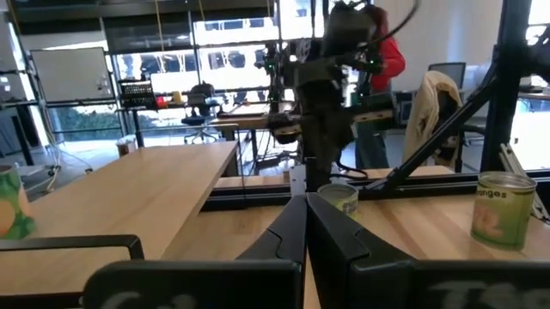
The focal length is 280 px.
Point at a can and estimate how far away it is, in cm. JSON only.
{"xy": [504, 196], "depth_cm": 38.2}
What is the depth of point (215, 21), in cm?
366.8
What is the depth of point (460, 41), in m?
3.448
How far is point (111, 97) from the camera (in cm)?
359.3
